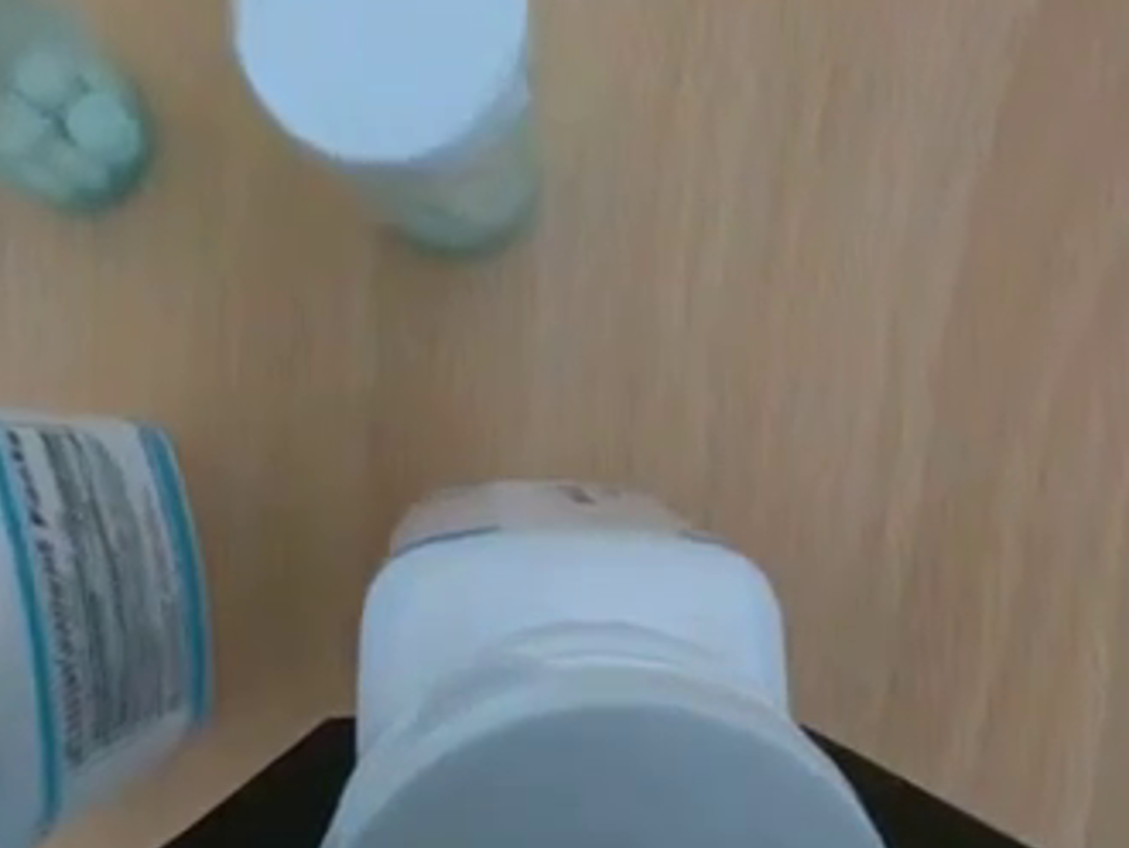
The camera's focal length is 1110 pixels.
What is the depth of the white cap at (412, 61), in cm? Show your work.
Real size ≈ 2.5 cm
Edges: (241, 61), (525, 61)
Size in pixels = 525 − 241 = 284 px
Depth = focal length × real size / size in pixels = 1110 × 2.5 / 284 = 9.8 cm
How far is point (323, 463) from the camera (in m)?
0.164
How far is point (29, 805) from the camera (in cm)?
11.3
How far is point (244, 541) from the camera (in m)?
0.167
